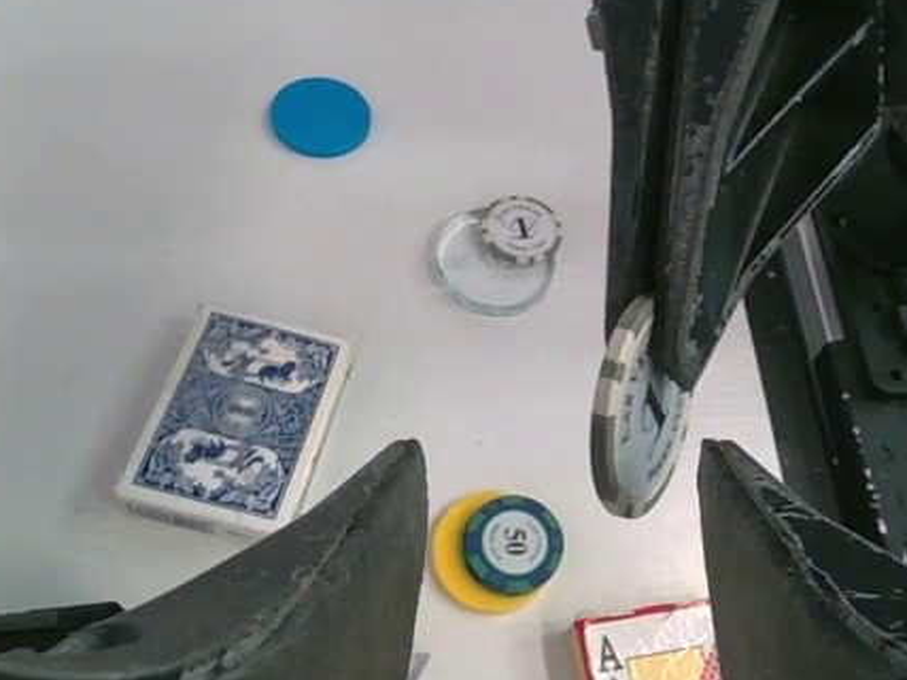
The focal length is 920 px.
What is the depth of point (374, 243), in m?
0.439
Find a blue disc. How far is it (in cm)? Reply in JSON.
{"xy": [319, 113], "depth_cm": 46.8}
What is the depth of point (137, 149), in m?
0.437
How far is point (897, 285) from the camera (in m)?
0.475
